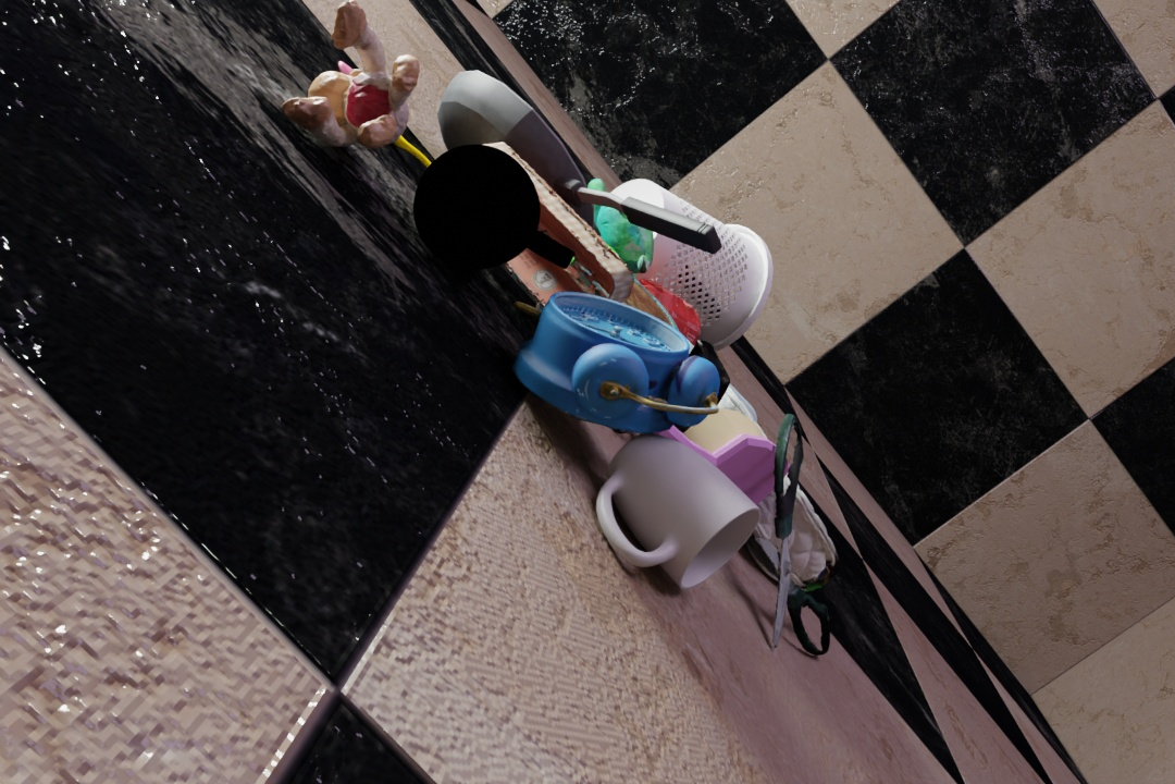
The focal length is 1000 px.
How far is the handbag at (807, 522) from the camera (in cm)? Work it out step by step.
Opposite edges: (720, 400), (824, 582)
True size ~ 20.8 cm
Size in the image = sqrt((824 - 720)**2 + (582 - 400)**2) = 210 px
Depth = focal length * true size / size in the image = 1000 * 20.8 / 210 = 99.0 cm
